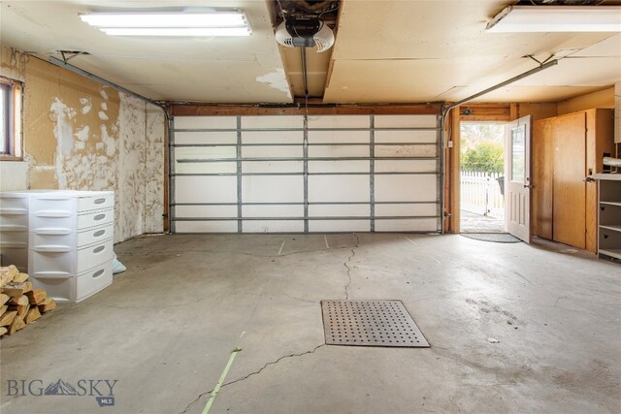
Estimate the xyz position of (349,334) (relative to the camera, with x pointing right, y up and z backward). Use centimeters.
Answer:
(29, -95, -238)

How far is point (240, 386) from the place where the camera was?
180cm

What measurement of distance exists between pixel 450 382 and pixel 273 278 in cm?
227

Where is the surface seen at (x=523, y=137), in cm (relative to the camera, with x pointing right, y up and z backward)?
(386, 127, -579)

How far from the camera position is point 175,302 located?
3023 millimetres

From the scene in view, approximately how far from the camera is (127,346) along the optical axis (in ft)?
7.34

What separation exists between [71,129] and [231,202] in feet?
9.82

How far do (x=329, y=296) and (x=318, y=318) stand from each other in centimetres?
52

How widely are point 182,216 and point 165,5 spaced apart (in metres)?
4.69

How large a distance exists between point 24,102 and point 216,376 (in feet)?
12.8

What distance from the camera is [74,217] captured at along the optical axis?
298 centimetres

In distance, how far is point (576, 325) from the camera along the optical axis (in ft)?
8.35

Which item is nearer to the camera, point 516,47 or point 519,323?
point 519,323

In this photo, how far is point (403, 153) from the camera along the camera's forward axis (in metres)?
6.75

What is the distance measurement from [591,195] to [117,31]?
22.0 feet

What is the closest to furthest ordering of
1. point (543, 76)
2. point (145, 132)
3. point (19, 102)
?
point (19, 102) < point (543, 76) < point (145, 132)

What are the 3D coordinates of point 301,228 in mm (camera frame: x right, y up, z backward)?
(-196, -453, -6777)

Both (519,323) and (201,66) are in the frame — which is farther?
(201,66)

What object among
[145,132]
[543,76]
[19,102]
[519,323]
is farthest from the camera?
[145,132]

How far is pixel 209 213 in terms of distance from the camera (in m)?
6.75

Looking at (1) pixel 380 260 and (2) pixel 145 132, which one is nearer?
(1) pixel 380 260

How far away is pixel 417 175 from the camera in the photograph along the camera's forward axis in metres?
6.75

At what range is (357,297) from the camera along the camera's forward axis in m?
3.14
